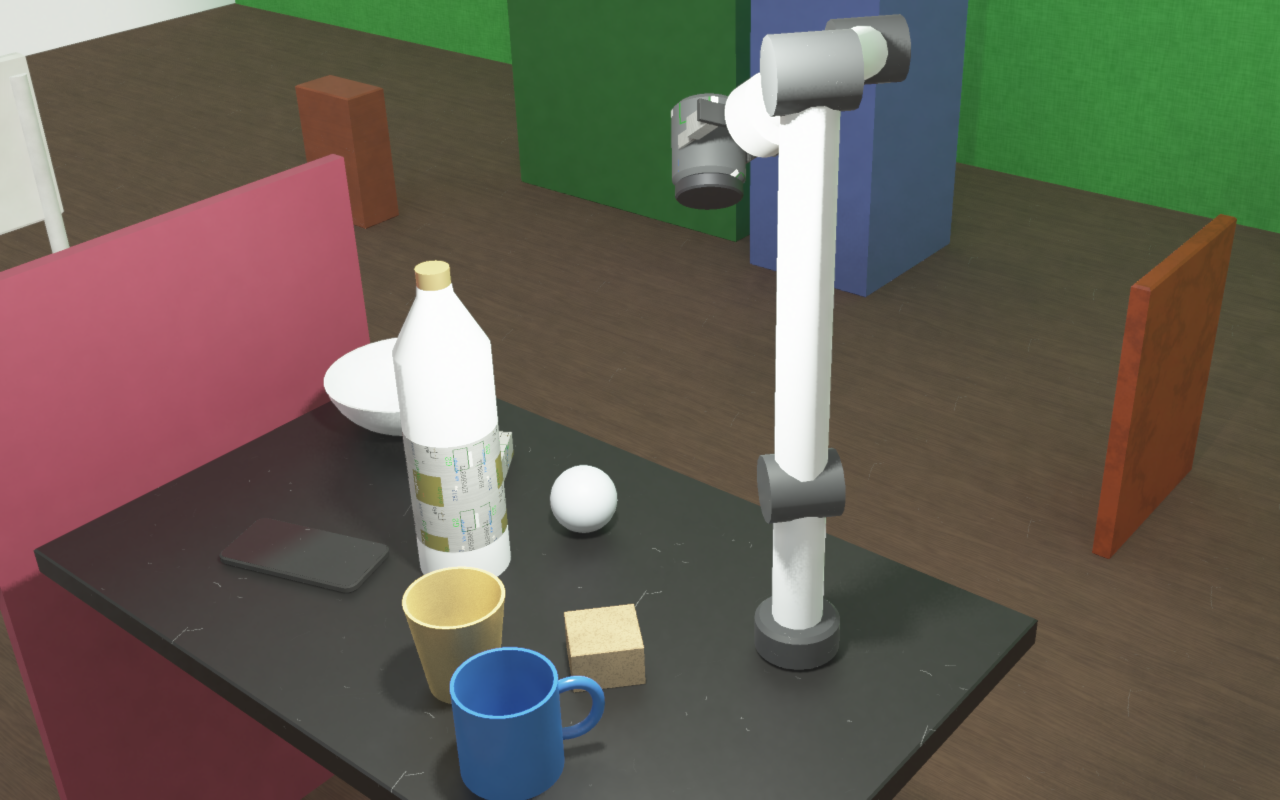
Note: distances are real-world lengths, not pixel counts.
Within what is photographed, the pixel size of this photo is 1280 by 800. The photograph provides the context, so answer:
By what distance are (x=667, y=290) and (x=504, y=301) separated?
15.27 inches

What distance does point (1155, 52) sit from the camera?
3588 mm

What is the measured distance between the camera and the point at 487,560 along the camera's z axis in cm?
134.8

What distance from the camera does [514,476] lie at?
1521 millimetres

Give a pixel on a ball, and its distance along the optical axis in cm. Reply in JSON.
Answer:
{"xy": [583, 499], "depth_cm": 138.3}

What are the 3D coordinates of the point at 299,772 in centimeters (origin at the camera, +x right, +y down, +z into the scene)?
(-46.8, 51.2, 195.6)

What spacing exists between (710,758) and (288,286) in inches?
33.21

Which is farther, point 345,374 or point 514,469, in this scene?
point 345,374

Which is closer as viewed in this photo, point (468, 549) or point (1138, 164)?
point (468, 549)

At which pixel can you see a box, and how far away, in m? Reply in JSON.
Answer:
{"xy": [605, 646], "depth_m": 1.204}

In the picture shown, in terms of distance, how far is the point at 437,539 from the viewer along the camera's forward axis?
1.329 m

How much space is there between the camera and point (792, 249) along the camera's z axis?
1.054 m

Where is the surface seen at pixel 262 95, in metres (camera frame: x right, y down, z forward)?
(-1.298, -1.047, 4.897)

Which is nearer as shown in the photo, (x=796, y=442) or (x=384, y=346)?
(x=796, y=442)

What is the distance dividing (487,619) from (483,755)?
12.0 centimetres

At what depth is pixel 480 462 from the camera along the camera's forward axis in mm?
1297

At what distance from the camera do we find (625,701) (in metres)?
1.203

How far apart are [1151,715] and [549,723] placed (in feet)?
4.201

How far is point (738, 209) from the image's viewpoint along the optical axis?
3.593 metres
